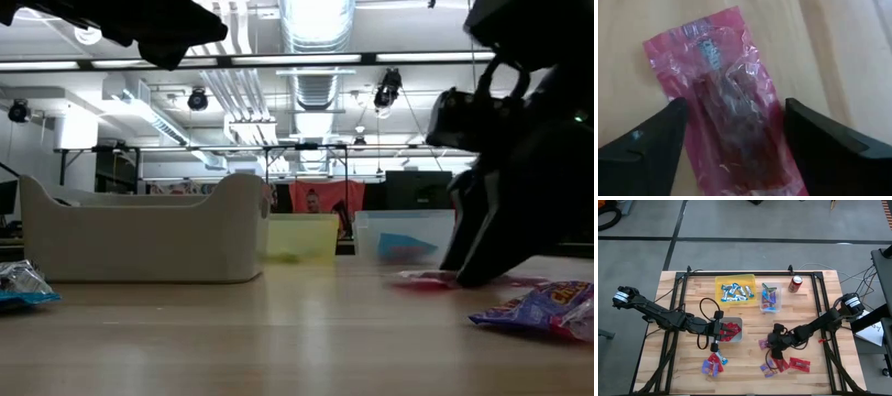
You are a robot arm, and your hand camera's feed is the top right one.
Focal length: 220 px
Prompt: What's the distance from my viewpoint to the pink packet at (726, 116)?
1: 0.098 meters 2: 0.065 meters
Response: 1

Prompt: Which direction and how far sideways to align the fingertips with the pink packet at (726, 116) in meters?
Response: Left by 0.007 meters

